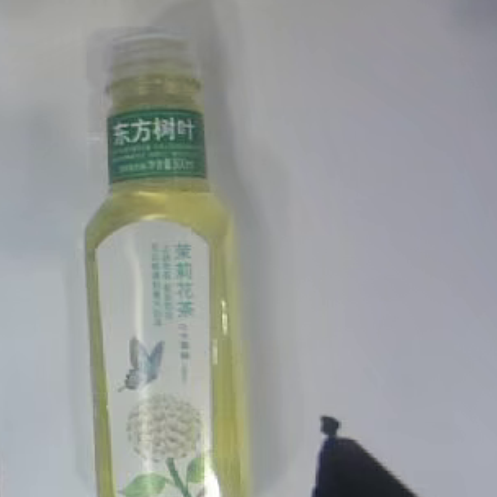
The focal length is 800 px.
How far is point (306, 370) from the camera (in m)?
0.360
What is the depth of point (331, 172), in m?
0.359
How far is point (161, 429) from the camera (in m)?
0.307
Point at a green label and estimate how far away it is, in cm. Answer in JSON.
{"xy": [156, 143], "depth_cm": 31.9}
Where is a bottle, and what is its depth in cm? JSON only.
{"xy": [159, 239], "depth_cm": 30.8}
